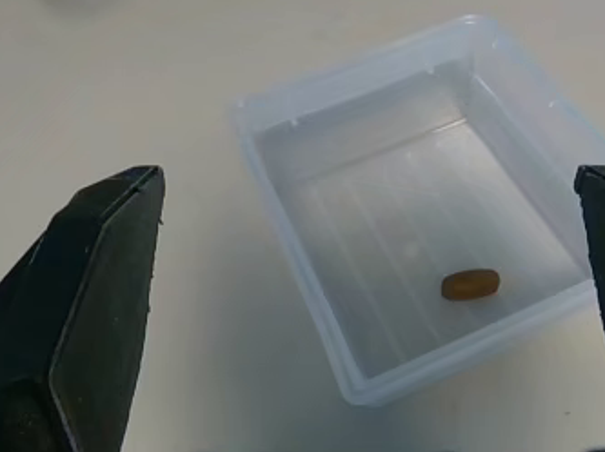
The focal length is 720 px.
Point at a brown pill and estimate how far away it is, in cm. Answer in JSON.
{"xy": [471, 284], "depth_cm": 24.4}
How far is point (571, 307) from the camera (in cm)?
22.9
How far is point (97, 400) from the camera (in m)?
0.093
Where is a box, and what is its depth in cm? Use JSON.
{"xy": [424, 206], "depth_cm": 27.6}
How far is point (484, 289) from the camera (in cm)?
24.4
